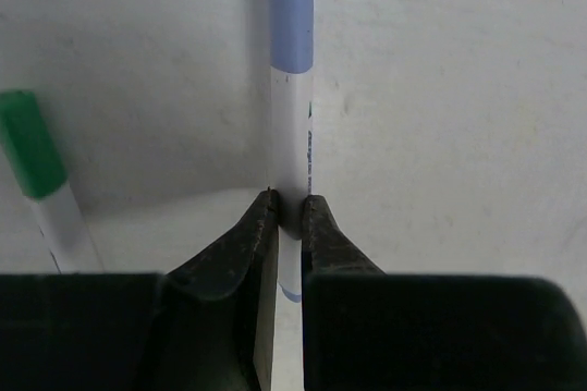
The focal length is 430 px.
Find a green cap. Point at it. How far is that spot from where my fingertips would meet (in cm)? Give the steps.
Where the fingertips would meet: at (294, 204), depth ≈ 14.9 cm
Green cap: at (14, 111), depth ≈ 11.4 cm
Forward = object depth - fingertip depth = 11.4 - 14.9 = -3.5 cm
Right of the fingertips ≈ -7.4 cm
Down from the fingertips ≈ -2.9 cm
Total distance = √(forward² + right² + down²) = √((-3.5)² + (-7.4)² + (-2.9)²) = 8.7 cm
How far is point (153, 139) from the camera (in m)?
0.139
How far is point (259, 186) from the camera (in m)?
0.161
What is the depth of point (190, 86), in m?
0.135
